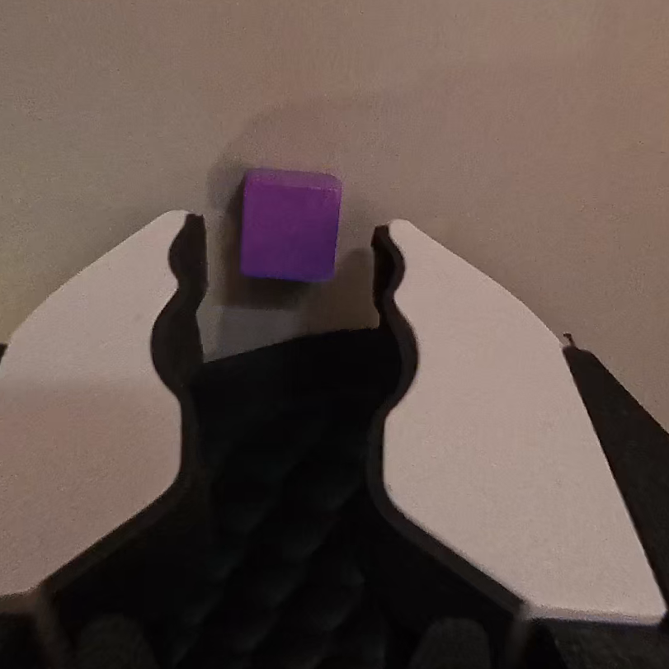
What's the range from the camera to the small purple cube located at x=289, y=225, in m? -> 0.13 m
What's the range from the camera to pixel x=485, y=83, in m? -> 0.15 m
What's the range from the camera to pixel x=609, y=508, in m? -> 0.08 m
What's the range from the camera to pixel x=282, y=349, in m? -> 0.16 m
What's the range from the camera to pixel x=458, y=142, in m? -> 0.15 m
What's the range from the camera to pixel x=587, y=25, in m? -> 0.14 m
